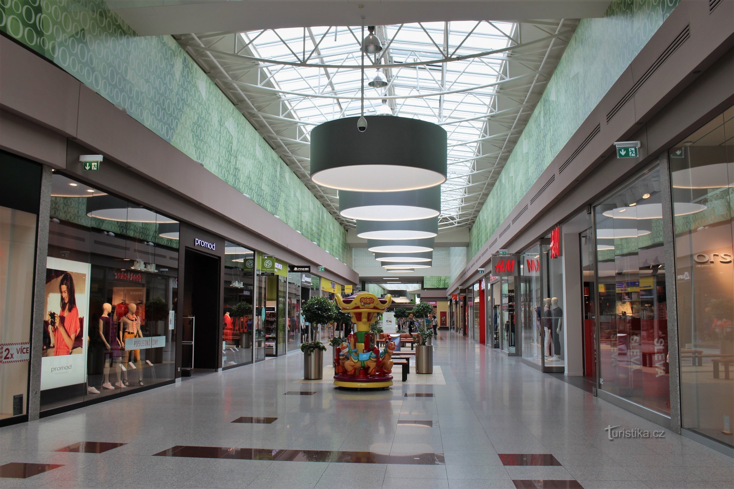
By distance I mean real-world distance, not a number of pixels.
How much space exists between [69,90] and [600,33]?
31.3 feet

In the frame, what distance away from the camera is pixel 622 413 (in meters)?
9.09

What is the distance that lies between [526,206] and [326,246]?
1972 cm

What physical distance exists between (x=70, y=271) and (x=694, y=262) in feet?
30.4

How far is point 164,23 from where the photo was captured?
1068 centimetres

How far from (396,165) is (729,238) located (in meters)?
5.27

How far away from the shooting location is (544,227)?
1584cm

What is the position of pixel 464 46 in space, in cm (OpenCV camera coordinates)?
(283, -577, 1619)

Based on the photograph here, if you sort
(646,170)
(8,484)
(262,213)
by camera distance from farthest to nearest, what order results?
(262,213) → (646,170) → (8,484)

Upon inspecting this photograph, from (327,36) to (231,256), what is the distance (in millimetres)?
7181

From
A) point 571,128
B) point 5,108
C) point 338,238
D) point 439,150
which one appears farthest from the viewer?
point 338,238

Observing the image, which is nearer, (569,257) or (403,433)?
(403,433)

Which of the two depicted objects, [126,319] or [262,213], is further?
[262,213]

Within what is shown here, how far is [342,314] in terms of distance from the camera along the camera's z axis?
635 inches

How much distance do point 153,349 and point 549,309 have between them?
10.8 meters

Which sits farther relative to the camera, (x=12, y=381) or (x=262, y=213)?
(x=262, y=213)

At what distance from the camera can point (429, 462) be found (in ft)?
19.3

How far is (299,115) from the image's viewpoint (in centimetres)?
2167

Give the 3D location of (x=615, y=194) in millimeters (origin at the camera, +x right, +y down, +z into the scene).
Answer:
(4511, -903, 10102)

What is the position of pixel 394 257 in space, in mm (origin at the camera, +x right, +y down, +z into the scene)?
(1571, 755, 31547)

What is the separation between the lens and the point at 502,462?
19.5 feet

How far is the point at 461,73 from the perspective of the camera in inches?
699

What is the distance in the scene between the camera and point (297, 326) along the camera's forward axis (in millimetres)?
26031
